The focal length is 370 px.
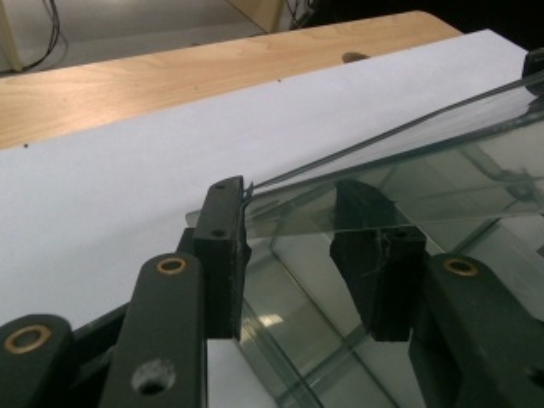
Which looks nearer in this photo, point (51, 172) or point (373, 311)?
point (373, 311)

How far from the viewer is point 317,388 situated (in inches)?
6.49

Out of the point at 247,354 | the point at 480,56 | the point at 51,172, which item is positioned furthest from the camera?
the point at 480,56

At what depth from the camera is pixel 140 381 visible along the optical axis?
1.89 inches

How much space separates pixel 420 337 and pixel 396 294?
0.033ft

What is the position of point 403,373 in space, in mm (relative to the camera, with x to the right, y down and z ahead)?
(58, 74, 165)

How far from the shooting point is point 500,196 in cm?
6.6

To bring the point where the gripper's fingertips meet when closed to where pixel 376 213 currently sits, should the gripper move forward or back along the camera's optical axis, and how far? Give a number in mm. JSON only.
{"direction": "back", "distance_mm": 31}

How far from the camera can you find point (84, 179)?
20.5 cm

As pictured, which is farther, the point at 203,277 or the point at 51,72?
the point at 51,72

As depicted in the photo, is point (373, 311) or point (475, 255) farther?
point (475, 255)

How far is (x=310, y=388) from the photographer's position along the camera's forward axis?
16.4cm

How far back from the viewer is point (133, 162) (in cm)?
22.2

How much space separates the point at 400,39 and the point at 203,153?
14.88 inches

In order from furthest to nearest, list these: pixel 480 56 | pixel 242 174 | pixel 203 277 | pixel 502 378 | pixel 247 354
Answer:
pixel 480 56 > pixel 242 174 > pixel 247 354 > pixel 203 277 > pixel 502 378

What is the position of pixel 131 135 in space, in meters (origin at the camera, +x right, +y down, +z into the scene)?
(-0.092, -0.045, 0.236)

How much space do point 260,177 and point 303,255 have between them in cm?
6.8

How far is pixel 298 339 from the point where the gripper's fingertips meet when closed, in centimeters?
9.0

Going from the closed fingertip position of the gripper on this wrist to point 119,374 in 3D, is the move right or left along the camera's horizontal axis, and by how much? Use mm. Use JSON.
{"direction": "left", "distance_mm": 25}

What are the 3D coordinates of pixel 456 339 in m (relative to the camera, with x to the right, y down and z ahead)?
(0.030, 0.022, 0.061)

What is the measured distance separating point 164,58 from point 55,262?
0.772 feet

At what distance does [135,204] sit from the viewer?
7.98 inches

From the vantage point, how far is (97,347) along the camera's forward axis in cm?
6.5

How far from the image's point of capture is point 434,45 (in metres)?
0.454

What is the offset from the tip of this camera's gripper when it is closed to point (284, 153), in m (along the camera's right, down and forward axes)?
(0.005, -0.037, 0.149)

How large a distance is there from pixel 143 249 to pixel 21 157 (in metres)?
0.093

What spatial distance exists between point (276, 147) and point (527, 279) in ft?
0.550
